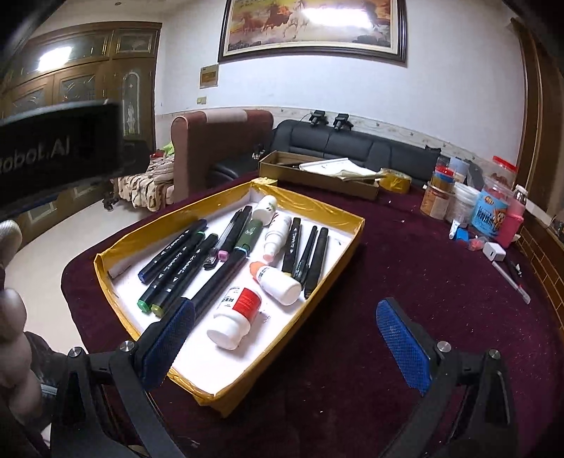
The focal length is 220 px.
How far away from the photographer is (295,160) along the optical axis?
67.2 cm

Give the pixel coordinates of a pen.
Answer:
(508, 279)

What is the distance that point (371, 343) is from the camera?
0.619 feet

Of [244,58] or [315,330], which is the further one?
[244,58]

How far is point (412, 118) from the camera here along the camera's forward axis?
1.304 metres

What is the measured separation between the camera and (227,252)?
0.266 meters

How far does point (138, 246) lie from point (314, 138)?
5.214 ft

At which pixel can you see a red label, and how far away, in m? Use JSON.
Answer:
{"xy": [247, 302], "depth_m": 0.180}

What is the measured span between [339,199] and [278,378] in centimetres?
41.5

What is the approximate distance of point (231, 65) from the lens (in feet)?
5.716

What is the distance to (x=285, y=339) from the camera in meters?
0.158

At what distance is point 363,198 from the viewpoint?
51.3cm

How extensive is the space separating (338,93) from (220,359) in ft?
6.410

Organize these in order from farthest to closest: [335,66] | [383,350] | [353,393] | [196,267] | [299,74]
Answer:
[299,74], [335,66], [196,267], [383,350], [353,393]

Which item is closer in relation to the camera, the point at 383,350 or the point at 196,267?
the point at 383,350

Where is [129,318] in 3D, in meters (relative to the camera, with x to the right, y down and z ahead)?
(-0.146, 0.076, 0.158)

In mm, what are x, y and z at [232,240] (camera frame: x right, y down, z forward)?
(-69, 2, 292)

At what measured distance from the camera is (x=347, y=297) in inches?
9.53

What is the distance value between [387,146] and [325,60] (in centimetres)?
94.8
